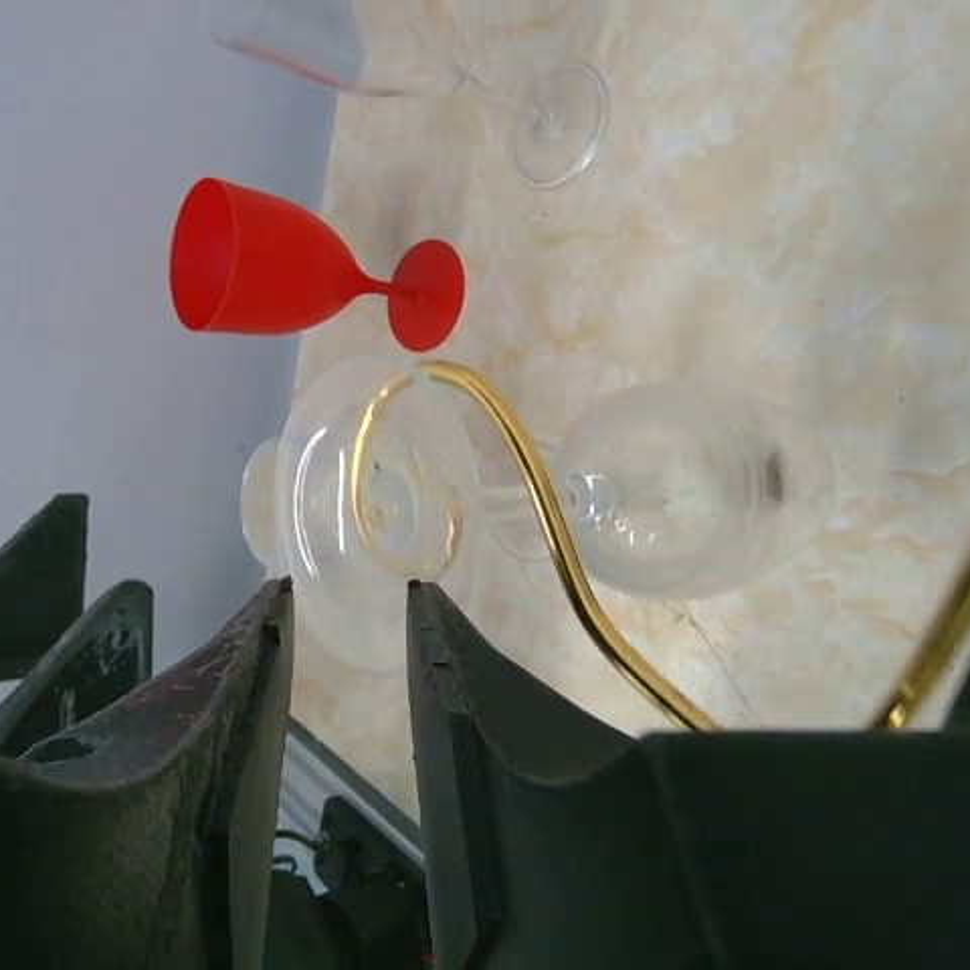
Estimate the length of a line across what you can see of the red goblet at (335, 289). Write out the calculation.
Physical size: about 18.1 cm
Opposite edges: (172, 245), (452, 322)
Size in the image = sqrt((452 - 172)^2 + (322 - 245)^2) = 290 px
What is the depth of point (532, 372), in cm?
46.4
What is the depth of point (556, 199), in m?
0.450
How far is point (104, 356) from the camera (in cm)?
61.9
